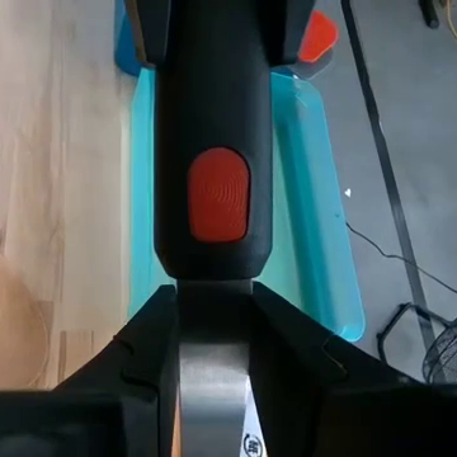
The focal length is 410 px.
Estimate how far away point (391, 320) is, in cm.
157.4
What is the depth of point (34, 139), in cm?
35.1
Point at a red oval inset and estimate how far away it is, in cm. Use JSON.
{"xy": [218, 197], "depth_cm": 8.7}
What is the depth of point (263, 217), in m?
0.090
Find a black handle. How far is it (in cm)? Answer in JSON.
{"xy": [212, 114], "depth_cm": 8.6}
